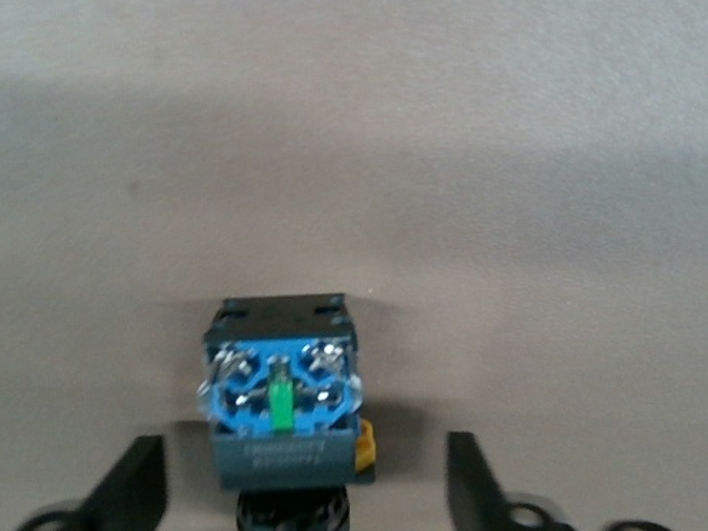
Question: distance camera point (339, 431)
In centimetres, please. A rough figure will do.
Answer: Approx. 13 cm.

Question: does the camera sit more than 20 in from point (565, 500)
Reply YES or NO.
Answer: NO.

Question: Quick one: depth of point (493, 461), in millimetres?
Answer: Approx. 166 mm.

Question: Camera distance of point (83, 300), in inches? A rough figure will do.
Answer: Approx. 6 in.

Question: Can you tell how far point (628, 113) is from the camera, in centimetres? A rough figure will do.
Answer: Approx. 14 cm.

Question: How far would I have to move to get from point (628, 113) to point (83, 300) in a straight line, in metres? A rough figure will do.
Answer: Approx. 0.15 m.

